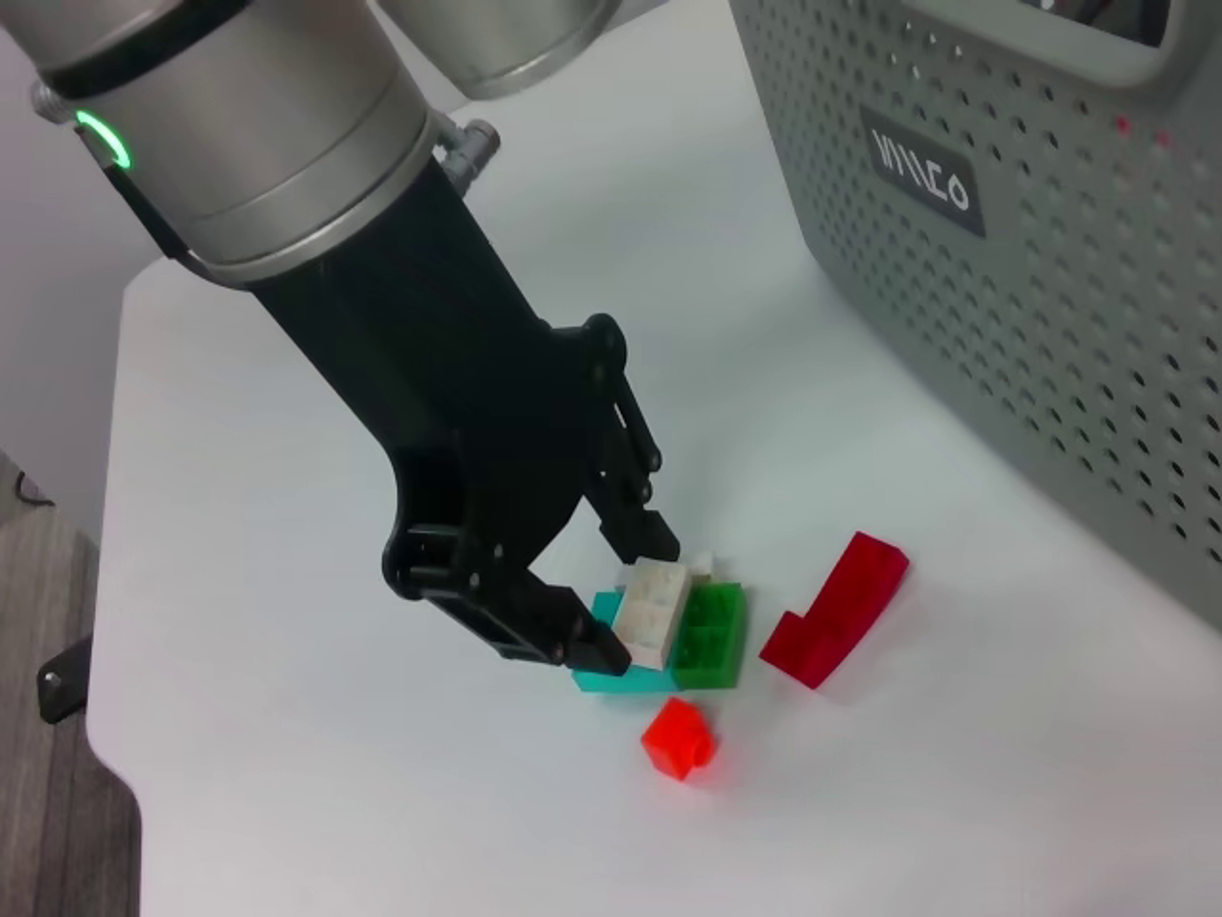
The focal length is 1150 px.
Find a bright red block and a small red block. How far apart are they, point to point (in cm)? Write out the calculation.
Bright red block: at (812, 644), depth ≈ 31.8 cm
Small red block: at (676, 740), depth ≈ 30.8 cm
Offset in the image plane ≈ 4.5 cm
Depth offset = 31.8 − 30.8 = 1.0 cm
Straight-line distance = √(offset in the image plane² + depth offset²) = √(4.5² + 1.0²) = 4.6 cm
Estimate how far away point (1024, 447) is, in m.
0.323
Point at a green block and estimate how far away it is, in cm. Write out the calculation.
Location: (707, 658)
Edges: (678, 636), (743, 636)
Apparent size = 743 − 678 = 65 px
Real size ≈ 1.9 cm
Depth = focal length × real size / apparent size = 1150 × 1.9 / 65 = 33.6 cm
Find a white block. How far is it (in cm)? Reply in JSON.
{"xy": [655, 597], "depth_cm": 34.0}
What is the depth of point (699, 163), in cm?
54.5
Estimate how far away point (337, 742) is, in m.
0.375
